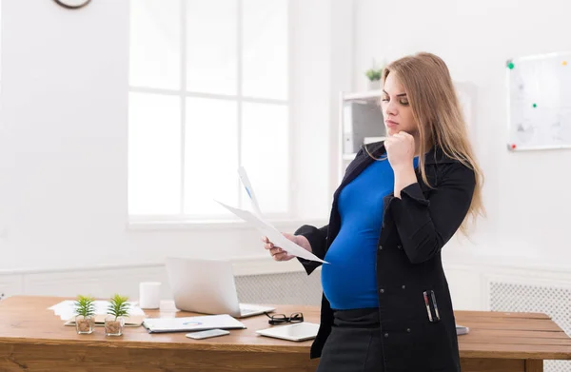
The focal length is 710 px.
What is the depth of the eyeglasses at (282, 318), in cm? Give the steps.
Opposite edges: (268, 319), (304, 318)
Real size ~ 13.1 cm
Size in the image = sqrt((304 - 268)**2 + (319 - 318)**2) = 36 px
Distance = focal length * real size / size in the image = 710 * 13.1 / 36 = 258.4 cm
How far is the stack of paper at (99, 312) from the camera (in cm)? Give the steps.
Opposite edges: (49, 309), (143, 310)
Real size ~ 35.7 cm
Size in the image = sqrt((143 - 49)**2 + (310 - 309)**2) = 94 px
Distance = focal length * real size / size in the image = 710 * 35.7 / 94 = 269.6 cm
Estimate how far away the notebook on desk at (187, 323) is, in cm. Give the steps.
Opposite edges: (143, 326), (239, 321)
Real size ~ 33.4 cm
Size in the image = sqrt((239 - 143)**2 + (326 - 321)**2) = 96 px
Distance = focal length * real size / size in the image = 710 * 33.4 / 96 = 247.0 cm
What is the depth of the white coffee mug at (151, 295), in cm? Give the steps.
Opposite edges: (150, 281), (150, 309)
Real size ~ 11.1 cm
Size in the image = 309 - 281 = 28 px
Distance = focal length * real size / size in the image = 710 * 11.1 / 28 = 281.5 cm
